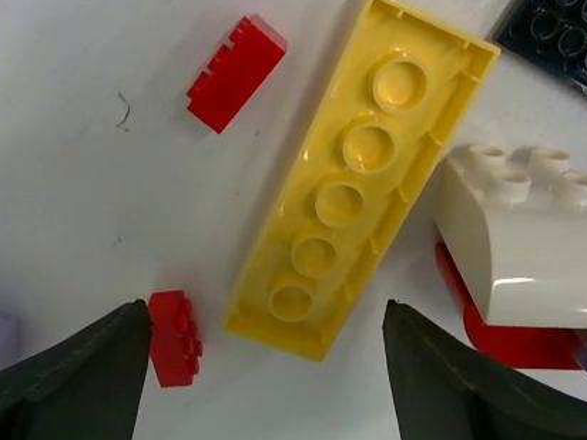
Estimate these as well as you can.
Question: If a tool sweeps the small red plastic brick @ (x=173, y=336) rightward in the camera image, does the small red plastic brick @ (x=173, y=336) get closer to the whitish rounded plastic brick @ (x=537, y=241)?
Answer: yes

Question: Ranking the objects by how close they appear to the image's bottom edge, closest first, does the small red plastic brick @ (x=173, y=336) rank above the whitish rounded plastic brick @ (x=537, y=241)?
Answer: yes

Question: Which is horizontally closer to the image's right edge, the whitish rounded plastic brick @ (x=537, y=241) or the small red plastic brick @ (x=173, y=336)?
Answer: the whitish rounded plastic brick

